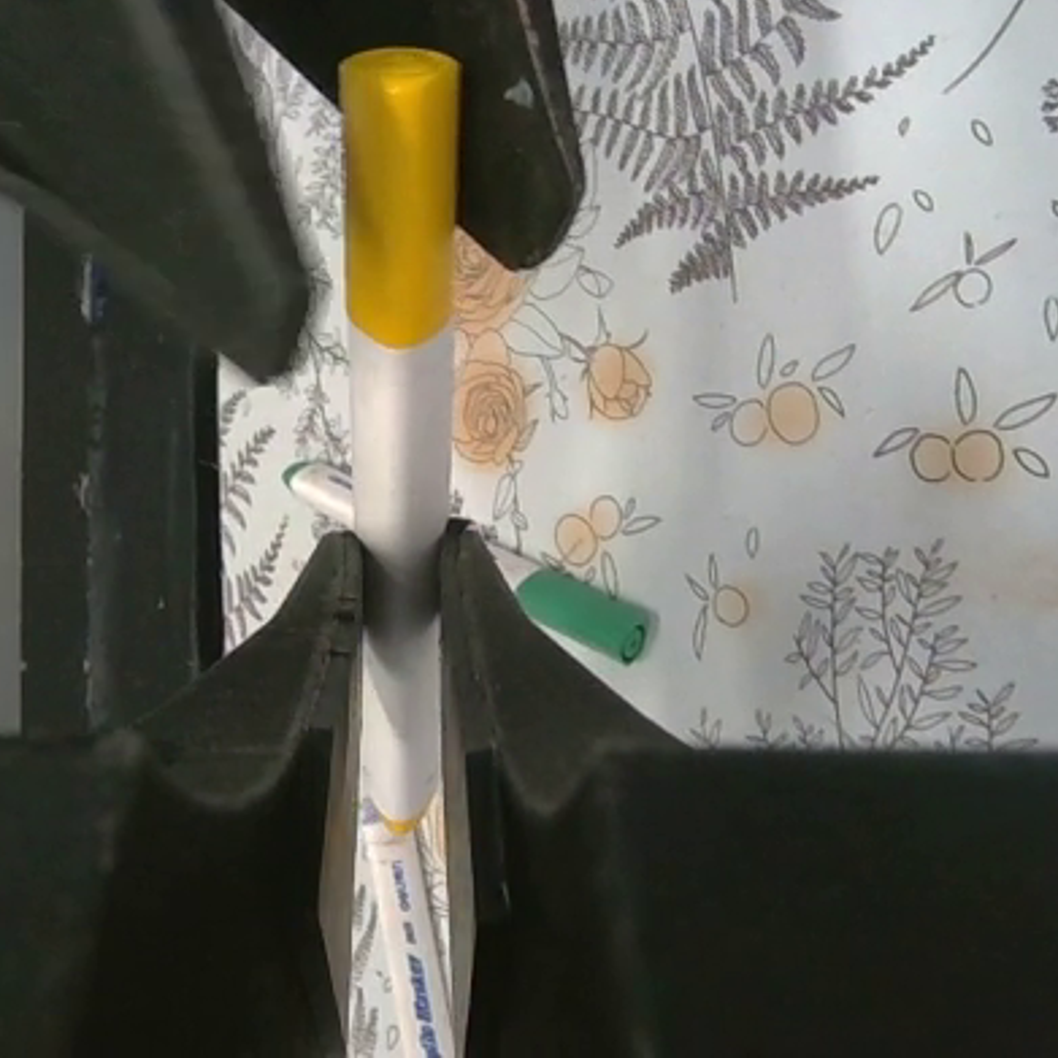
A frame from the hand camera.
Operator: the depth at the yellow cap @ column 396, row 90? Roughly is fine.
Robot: 11 centimetres
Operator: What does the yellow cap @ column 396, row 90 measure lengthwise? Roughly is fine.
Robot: 3 centimetres
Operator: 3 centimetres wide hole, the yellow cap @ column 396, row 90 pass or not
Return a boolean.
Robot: true
